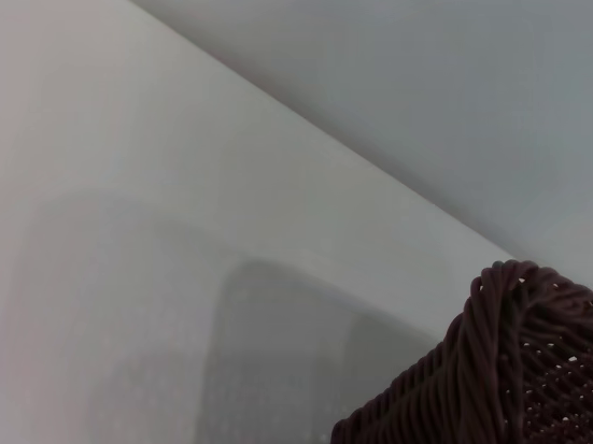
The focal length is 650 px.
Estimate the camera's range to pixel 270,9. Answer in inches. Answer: around 13.9 inches
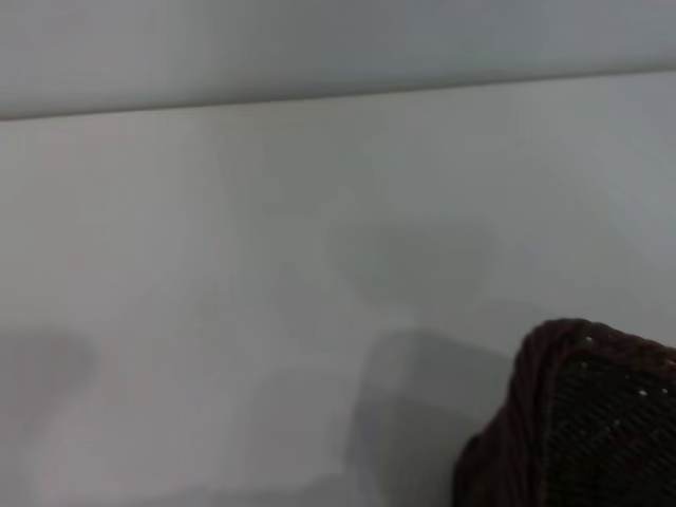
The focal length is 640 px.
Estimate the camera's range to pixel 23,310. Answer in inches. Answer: around 13.9 inches
